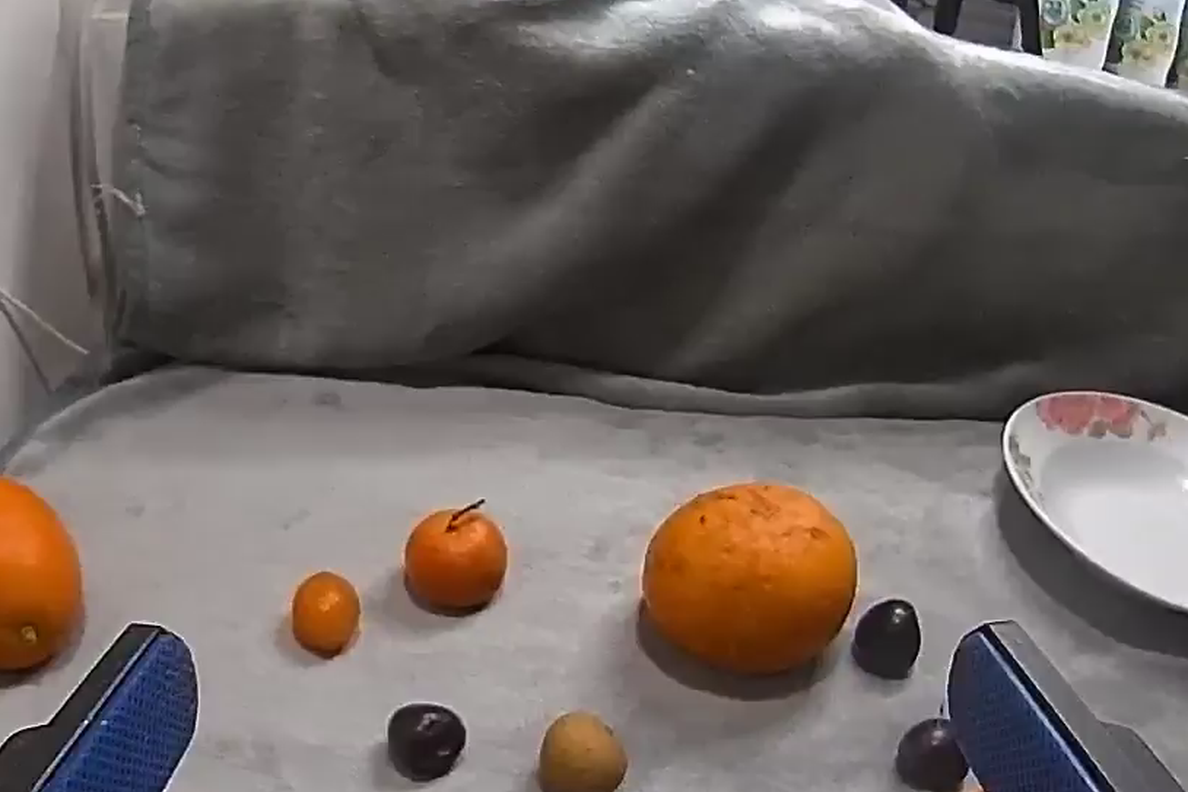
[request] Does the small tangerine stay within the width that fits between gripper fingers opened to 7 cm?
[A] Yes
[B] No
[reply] A
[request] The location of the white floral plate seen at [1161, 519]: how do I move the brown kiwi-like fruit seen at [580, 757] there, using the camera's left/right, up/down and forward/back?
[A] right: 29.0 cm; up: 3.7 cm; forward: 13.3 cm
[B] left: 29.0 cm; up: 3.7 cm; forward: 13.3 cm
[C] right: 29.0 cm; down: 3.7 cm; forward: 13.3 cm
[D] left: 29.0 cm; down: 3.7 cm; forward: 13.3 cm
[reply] A
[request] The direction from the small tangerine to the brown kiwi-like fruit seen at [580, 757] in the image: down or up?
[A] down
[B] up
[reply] A
